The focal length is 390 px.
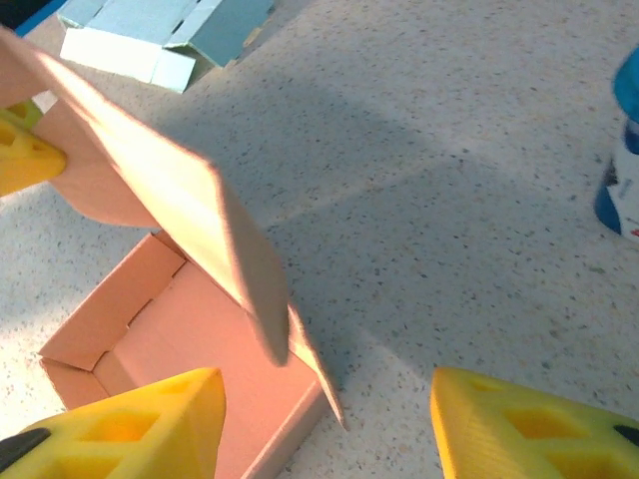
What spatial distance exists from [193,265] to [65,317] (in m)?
0.110

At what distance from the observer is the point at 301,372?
228mm

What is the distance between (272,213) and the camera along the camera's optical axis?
0.287 meters

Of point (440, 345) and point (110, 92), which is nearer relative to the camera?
point (440, 345)

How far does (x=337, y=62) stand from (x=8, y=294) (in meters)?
0.342

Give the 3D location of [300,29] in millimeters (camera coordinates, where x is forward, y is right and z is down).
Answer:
(376, -20, -208)

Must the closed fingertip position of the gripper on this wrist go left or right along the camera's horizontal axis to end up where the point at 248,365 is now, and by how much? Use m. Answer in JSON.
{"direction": "left", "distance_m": 0.046}

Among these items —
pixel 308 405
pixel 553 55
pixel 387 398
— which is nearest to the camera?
pixel 308 405

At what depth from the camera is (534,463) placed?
0.054 m

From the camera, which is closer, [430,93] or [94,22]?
[430,93]

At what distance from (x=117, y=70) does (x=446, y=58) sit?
347 mm

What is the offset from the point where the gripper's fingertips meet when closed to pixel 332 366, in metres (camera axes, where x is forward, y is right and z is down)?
(0.133, 0.006, 0.037)

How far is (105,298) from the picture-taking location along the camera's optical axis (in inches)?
9.88

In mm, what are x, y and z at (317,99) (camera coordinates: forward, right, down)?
(327, -3, -121)

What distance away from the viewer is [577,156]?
243mm

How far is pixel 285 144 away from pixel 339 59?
3.84 inches

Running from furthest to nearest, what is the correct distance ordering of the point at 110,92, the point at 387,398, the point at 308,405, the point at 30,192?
the point at 110,92 → the point at 30,192 → the point at 387,398 → the point at 308,405

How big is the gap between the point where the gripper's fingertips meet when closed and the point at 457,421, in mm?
31

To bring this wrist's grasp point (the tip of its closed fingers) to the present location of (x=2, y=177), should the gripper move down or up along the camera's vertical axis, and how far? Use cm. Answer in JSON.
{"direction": "up", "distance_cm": 6.4}

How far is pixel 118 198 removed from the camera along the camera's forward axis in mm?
217

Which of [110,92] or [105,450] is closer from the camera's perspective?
[105,450]

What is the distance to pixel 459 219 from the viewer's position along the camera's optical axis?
246 mm

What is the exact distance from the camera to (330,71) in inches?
13.31

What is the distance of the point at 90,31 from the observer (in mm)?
447

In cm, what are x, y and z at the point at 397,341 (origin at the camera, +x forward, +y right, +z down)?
(22.3, 4.4, 5.6)

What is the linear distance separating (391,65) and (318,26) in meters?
0.099

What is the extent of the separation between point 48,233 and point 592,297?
1.350ft
